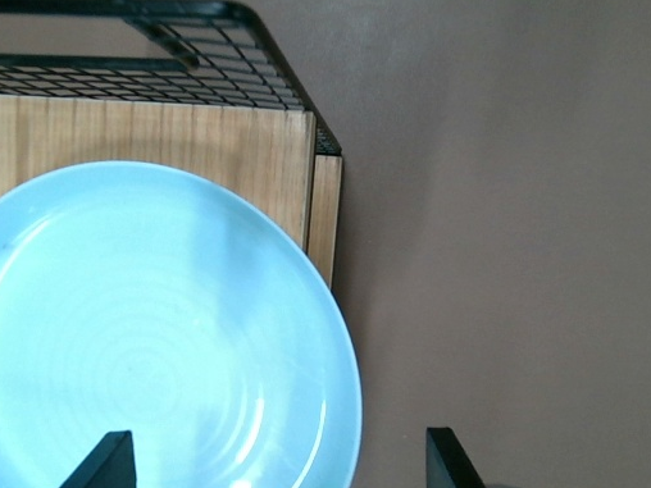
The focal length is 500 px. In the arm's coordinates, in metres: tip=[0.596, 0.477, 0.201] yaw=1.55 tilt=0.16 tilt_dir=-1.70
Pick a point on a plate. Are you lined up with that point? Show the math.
Plate: pixel (131, 357)
Going straight down, the gripper lands at: (298, 400)
Gap right in the picture ≈ -0.069 m
Gap up in the picture ≈ 0.016 m
Picture right, in the arm's axes = (cos(yaw), sin(yaw)) = (cos(1.55), sin(1.55)) = (0.021, 1.000)
Picture up, in the arm's axes = (-sin(yaw), cos(yaw)) = (-1.000, 0.021)
Move = gap right × picture right + gap up × picture up = -0.069 × (0.021, 1.000) + 0.016 × (-1.000, 0.021) = (-0.017, -0.069) m
New position = tip + move = (0.596, 0.477) + (-0.017, -0.069) = (0.579, 0.408) m
Length of the move = √((-0.017)² + (-0.069)²) = 0.071 m
Lined up (within 0.02 m)? 0.071 ≥ 0.02, so no
